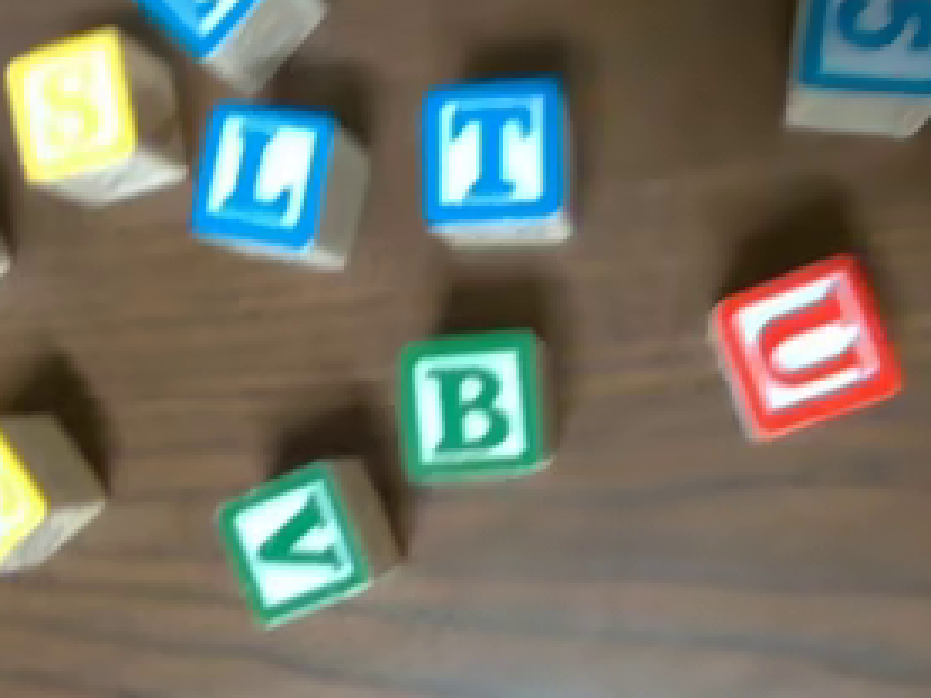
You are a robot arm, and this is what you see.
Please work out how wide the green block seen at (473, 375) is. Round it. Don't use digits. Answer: three centimetres
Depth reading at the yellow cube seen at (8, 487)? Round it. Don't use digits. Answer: twenty-six centimetres
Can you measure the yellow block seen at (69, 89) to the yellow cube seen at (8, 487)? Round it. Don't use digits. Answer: ten centimetres
